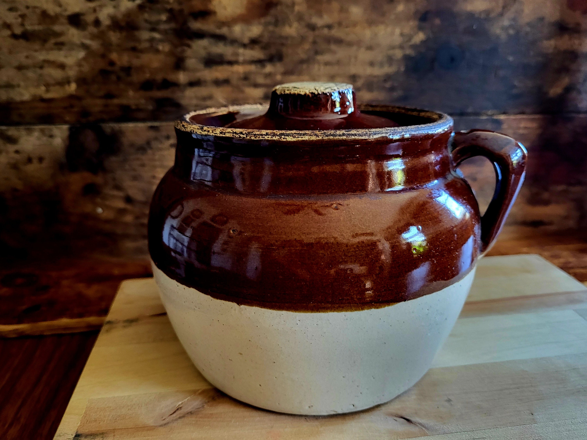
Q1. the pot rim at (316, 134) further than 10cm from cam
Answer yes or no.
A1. yes

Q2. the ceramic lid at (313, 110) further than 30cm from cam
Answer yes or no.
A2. yes

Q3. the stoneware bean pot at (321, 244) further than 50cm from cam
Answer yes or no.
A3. no

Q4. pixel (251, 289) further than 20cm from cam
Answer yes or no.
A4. yes

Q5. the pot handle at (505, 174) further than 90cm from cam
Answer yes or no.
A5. no

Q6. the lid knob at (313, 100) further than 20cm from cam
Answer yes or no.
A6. yes

